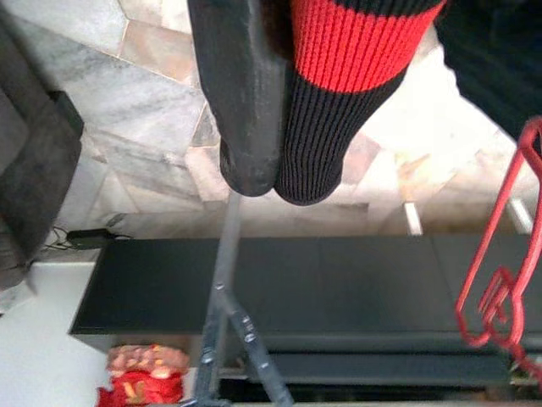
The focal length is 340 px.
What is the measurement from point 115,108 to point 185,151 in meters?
0.24

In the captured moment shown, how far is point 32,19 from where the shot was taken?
2.682 feet

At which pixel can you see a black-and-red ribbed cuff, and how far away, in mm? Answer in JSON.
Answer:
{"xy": [340, 75], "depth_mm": 64}

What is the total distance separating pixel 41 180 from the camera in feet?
2.73

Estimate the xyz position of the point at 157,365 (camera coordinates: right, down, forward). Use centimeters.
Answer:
(-33.9, 46.4, 98.6)

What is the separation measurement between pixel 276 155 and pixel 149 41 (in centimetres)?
92.1

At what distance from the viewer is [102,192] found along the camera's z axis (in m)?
1.28

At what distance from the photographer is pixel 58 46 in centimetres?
86.3

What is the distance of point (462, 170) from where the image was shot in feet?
3.79

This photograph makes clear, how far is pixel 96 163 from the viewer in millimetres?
1165

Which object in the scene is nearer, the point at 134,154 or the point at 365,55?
the point at 365,55

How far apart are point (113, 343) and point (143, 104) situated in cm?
71.9

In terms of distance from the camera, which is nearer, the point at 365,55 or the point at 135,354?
the point at 365,55

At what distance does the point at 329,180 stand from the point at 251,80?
30mm

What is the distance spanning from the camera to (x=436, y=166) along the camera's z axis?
3.743ft

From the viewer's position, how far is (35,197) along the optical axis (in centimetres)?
81.4

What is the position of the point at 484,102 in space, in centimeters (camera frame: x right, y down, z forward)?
(37.0, -18.3, 58.7)
